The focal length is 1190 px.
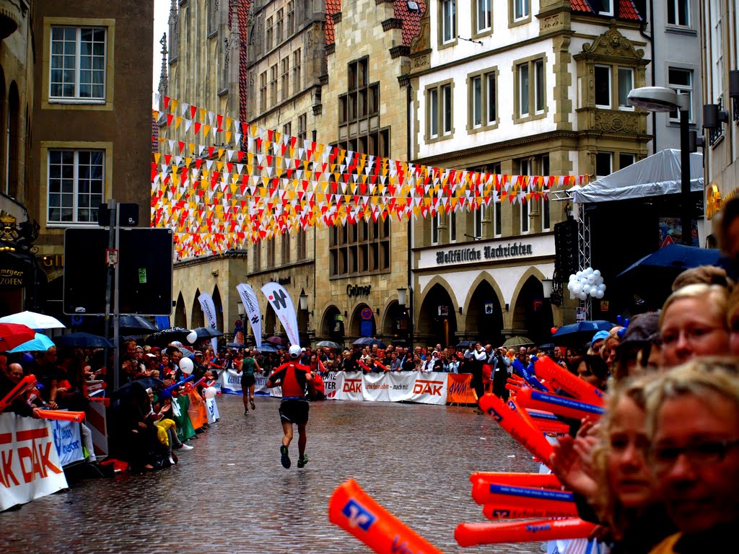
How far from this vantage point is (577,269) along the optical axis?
109ft

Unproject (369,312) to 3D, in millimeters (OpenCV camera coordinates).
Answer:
(15, 1516, 50719)

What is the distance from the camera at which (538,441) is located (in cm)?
435

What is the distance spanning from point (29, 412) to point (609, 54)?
3233 cm

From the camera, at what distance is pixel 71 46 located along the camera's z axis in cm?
2928

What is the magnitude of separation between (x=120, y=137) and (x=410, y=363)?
13614 mm

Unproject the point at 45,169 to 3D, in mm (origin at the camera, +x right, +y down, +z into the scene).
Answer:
(-7749, -2583, 28609)

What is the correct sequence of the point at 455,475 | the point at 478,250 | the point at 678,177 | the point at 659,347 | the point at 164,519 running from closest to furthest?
the point at 659,347 < the point at 164,519 < the point at 455,475 < the point at 678,177 < the point at 478,250

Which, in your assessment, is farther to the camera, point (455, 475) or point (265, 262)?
point (265, 262)

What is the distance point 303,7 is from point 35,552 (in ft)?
173

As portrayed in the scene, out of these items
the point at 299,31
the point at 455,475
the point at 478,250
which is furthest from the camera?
the point at 299,31

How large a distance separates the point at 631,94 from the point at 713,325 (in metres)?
13.2

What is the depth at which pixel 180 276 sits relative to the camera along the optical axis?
7856 cm

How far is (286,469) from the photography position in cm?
1605

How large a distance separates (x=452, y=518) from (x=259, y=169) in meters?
47.7

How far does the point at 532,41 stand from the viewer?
4288 centimetres

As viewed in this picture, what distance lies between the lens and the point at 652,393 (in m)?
2.28

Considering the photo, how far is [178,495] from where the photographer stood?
1333 cm

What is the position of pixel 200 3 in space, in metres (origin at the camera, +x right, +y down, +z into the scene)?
(-10.50, -17.06, 74.44)

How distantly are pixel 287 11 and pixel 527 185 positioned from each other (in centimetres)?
2778

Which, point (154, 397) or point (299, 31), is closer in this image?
point (154, 397)

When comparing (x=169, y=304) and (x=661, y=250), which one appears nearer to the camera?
(x=661, y=250)

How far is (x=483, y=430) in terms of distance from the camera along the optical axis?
23984 mm
